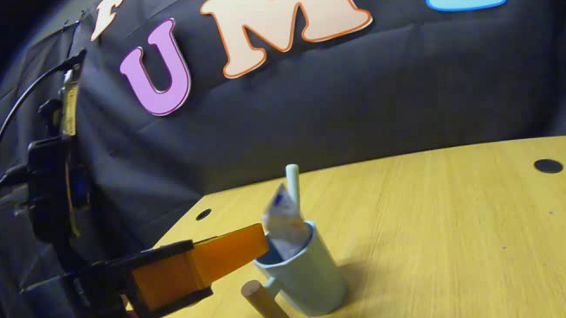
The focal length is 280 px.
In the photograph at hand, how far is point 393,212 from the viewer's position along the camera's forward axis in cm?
40.4

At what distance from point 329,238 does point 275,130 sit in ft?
1.25

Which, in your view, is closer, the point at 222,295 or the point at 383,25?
the point at 222,295

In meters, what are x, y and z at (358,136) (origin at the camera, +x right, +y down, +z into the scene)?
(0.169, -0.062, 0.621)

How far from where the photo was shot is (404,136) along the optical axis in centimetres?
57.1

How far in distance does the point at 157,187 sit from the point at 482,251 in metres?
0.90

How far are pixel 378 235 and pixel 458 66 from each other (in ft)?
1.35

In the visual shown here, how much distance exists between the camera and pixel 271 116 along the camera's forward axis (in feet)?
2.28

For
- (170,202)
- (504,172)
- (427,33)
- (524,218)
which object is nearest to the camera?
(524,218)

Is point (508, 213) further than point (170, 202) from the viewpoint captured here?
No

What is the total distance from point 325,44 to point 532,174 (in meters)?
0.50

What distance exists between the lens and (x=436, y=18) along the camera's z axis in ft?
1.42

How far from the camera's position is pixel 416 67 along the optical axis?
1.626 ft

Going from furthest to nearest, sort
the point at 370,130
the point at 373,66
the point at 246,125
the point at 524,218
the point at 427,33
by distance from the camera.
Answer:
1. the point at 246,125
2. the point at 370,130
3. the point at 373,66
4. the point at 427,33
5. the point at 524,218

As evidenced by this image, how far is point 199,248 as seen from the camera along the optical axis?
204 millimetres

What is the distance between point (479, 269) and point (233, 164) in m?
0.70

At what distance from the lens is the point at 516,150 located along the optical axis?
408 mm

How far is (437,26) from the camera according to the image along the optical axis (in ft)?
1.44

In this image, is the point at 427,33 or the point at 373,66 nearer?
the point at 427,33

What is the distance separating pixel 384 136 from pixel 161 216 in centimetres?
78.0

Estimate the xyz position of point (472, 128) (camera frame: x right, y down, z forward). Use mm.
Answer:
(386, -95, 491)

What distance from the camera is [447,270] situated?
0.24 metres

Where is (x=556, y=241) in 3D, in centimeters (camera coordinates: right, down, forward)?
(30.4, 9.2, 18.8)
